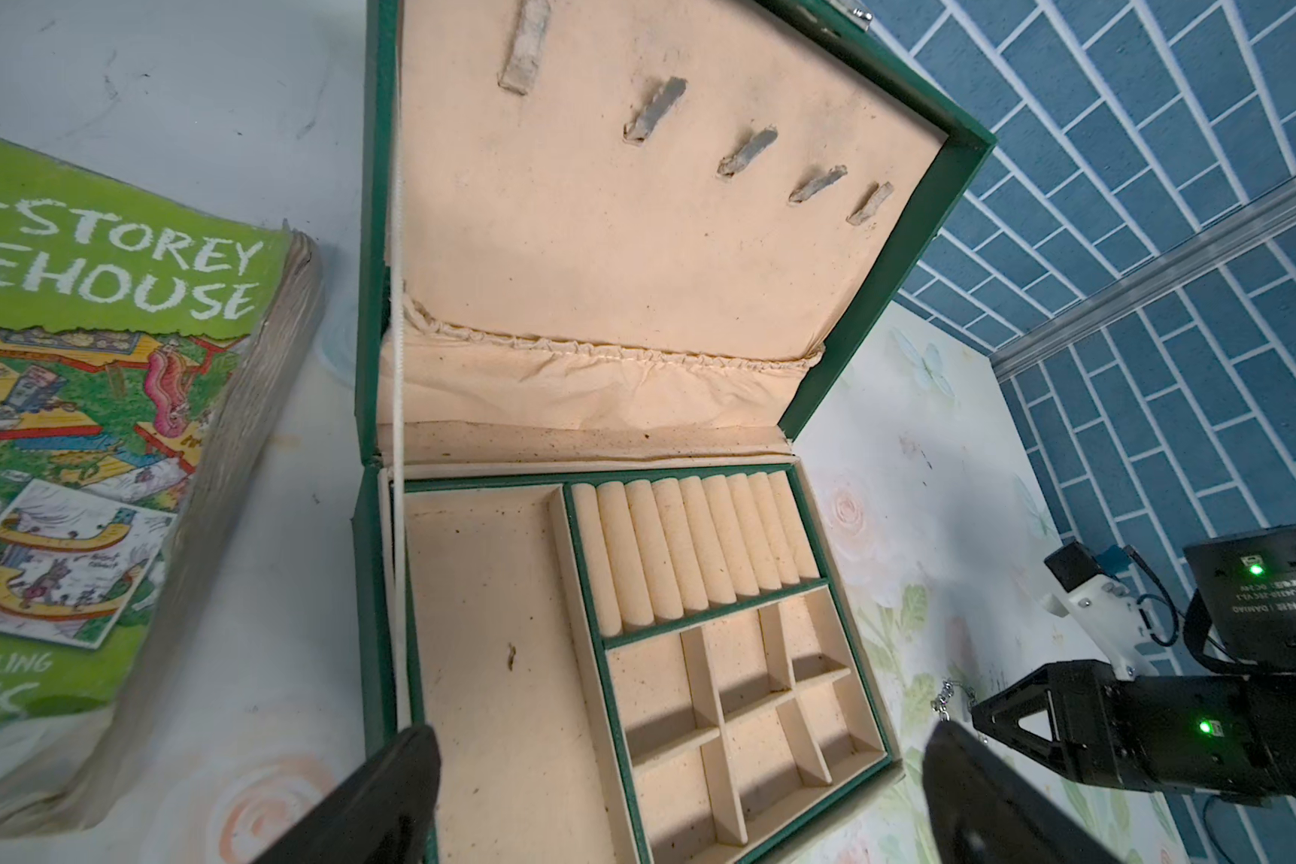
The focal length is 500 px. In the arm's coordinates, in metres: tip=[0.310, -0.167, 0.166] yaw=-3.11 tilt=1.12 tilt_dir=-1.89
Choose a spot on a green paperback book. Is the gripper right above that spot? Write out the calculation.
Green paperback book: at (90, 430)
Spot straight below the gripper: (494, 750)
Gap right in the picture ~ -0.138 m
Gap up in the picture ~ 0.082 m
Picture right, in the arm's axes = (cos(yaw), sin(yaw)) = (cos(-3.11), sin(-3.11)) = (-1.000, -0.032)
Picture up, in the arm's axes = (-sin(yaw), cos(yaw)) = (0.032, -1.000)
Move = gap right * picture right + gap up * picture up = -0.138 * (-1.000, -0.032) + 0.082 * (0.032, -1.000) = (0.141, -0.078) m
New position = tip + move = (0.310, -0.167) + (0.141, -0.078) = (0.451, -0.245) m
Distance to move = sqrt(0.141**2 + (-0.078)**2) = 0.161 m
Lined up (within 0.02 m)? 0.161 >= 0.02, so no
